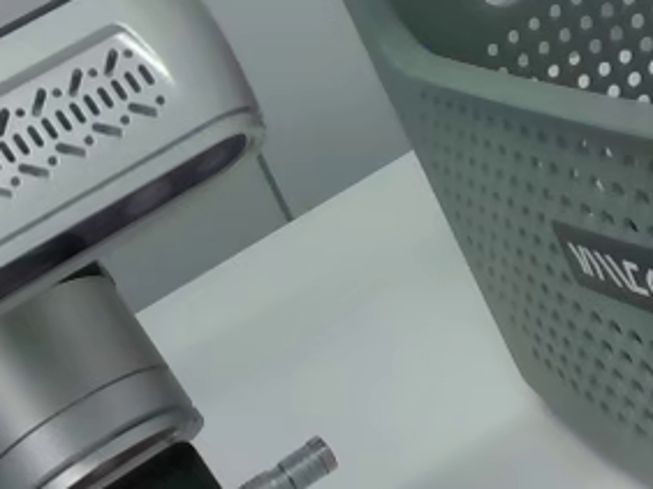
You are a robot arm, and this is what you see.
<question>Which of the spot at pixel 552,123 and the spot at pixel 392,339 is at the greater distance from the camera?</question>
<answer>The spot at pixel 392,339</answer>
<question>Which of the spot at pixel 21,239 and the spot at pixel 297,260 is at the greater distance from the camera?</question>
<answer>The spot at pixel 297,260</answer>
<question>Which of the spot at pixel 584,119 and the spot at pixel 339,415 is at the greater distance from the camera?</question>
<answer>The spot at pixel 339,415</answer>
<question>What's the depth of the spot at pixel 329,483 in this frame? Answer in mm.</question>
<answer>About 540 mm</answer>
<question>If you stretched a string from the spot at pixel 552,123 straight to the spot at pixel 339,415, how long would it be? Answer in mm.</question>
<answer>About 260 mm</answer>
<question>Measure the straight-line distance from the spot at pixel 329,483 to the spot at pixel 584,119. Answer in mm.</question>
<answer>About 251 mm</answer>
